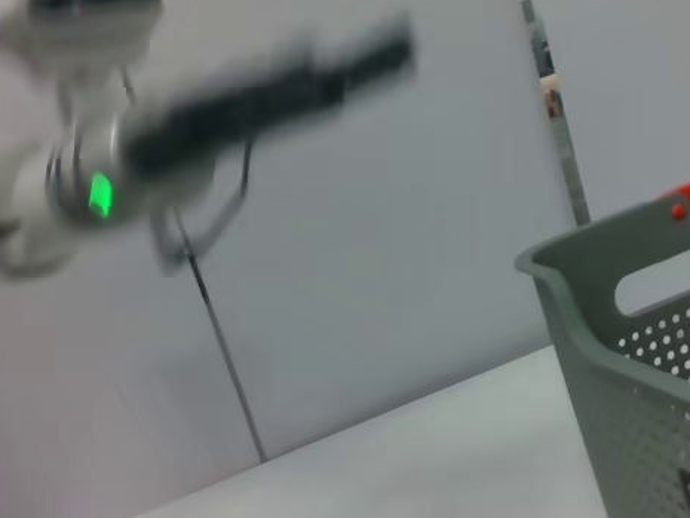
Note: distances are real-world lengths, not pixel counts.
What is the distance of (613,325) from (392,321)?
37.8cm

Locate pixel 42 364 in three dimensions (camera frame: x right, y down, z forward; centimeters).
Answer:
(-27.1, 9.5, 83.0)

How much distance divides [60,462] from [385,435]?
29.7 cm

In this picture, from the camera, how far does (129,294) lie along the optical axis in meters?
0.840

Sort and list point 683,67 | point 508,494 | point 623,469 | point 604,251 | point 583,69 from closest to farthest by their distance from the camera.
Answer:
1. point 623,469
2. point 604,251
3. point 508,494
4. point 683,67
5. point 583,69

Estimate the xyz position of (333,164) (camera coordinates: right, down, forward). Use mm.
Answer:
(-11, -92, 865)

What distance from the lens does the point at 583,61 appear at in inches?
34.06

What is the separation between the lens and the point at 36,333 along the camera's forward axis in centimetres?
82.6

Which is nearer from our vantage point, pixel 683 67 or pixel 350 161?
pixel 683 67

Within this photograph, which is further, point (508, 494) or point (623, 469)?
point (508, 494)

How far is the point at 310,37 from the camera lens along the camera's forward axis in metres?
0.844

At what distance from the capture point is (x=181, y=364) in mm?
858

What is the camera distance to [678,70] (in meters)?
0.755

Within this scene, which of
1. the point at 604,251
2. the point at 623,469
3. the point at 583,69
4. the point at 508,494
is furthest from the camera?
the point at 583,69

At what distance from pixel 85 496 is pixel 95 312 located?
0.172 metres

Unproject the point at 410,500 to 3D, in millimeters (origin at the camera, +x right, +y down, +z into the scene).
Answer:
(51, 187, 695)

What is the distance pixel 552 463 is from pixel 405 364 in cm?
25.8

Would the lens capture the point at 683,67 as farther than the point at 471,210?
No

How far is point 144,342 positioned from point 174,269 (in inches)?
2.86

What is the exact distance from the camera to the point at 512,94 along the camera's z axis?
89.6 cm

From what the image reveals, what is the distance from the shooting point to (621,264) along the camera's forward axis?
21.18 inches

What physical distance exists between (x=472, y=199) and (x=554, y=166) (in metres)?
0.095

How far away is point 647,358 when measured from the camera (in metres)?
0.551
